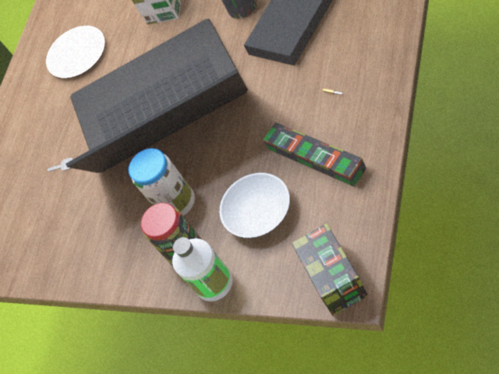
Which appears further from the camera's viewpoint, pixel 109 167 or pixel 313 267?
pixel 109 167

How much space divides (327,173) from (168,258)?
32.0 cm

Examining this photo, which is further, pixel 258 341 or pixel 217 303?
pixel 258 341

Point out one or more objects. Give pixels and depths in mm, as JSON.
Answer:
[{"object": "jar", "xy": [166, 228], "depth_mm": 1475}, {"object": "bottle", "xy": [201, 269], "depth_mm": 1435}]

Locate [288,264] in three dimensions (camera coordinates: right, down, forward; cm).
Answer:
(6.8, 13.4, 150.8)

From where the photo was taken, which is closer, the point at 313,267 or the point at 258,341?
the point at 313,267

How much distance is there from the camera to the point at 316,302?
1454mm

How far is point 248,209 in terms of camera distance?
1589mm

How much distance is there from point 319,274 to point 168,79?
2.019ft

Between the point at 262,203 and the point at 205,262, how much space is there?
20.0 cm

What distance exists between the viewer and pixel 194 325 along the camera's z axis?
2.330 m

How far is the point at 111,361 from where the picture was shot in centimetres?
235.9

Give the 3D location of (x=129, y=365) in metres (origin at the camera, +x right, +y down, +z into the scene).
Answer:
(-0.319, 0.476, 2.333)

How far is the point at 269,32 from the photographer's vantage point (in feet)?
5.755

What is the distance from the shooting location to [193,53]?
1824 mm

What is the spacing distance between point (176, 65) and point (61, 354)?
100.3cm

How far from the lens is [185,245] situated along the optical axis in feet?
4.655

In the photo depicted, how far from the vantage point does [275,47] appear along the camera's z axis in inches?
68.04
